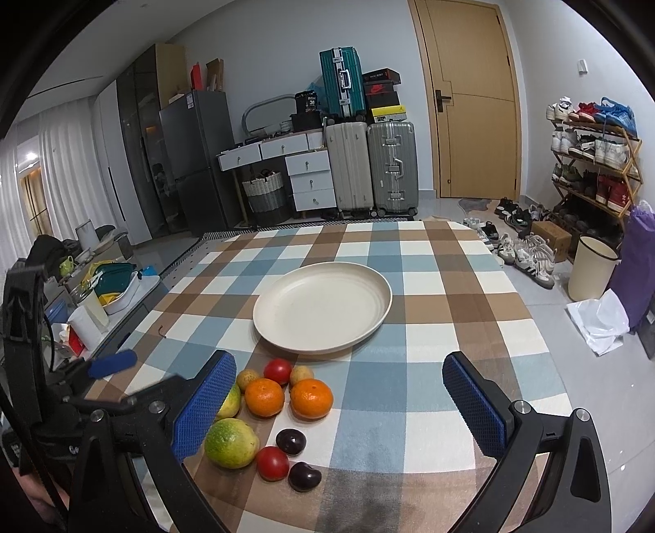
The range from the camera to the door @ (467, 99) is 159 centimeters.
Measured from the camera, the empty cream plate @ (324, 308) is 37 centimeters away.
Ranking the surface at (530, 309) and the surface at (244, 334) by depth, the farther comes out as the surface at (530, 309).
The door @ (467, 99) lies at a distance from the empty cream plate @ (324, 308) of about 240 centimeters.
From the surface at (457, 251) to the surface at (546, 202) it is 206 centimeters.
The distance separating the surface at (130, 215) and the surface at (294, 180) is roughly 244 centimeters.
